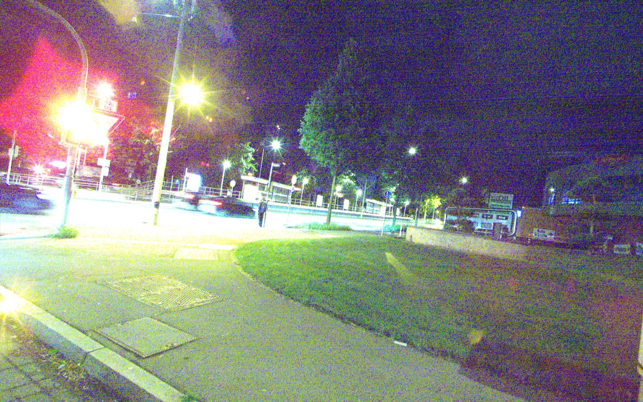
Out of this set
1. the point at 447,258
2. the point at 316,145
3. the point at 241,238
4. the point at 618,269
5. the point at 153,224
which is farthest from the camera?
the point at 316,145

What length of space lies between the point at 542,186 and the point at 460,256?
6102cm

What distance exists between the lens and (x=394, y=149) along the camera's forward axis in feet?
118

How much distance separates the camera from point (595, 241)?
1027 centimetres

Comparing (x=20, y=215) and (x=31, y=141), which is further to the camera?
(x=31, y=141)

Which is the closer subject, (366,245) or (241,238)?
(366,245)

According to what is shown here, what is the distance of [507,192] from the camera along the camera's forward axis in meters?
58.2

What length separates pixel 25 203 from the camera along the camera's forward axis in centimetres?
1235

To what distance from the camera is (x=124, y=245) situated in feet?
26.5

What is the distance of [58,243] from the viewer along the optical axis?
751cm

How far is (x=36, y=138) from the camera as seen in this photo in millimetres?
42127

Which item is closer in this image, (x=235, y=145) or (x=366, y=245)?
(x=366, y=245)

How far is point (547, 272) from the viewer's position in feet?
20.8

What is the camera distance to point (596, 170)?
43.4m

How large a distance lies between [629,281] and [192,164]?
240 feet

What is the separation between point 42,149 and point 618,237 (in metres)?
57.1

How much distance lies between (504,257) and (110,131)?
10.5m

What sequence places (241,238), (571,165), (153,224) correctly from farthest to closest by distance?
(571,165) > (153,224) > (241,238)

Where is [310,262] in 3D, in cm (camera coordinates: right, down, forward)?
(-26, 105, 688)

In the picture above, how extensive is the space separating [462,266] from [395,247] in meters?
1.62

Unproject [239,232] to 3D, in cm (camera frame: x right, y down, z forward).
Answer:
(-348, 93, 1383)

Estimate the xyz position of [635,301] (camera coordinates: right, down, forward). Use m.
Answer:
(5.03, 1.42, 5.32)

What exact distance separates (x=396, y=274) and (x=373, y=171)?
2051 cm
